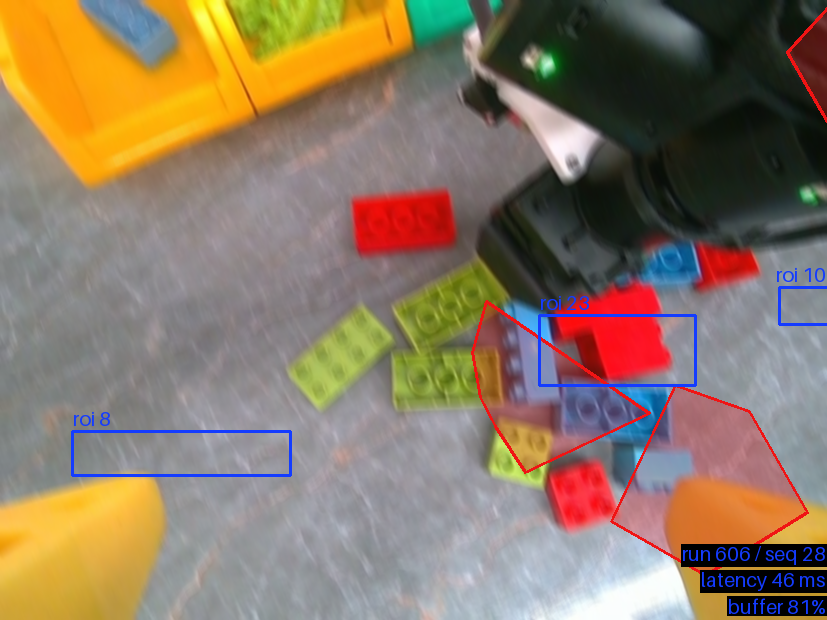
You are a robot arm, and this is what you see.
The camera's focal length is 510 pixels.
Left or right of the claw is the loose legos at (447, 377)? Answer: right
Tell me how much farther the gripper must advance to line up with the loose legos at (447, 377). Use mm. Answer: 191
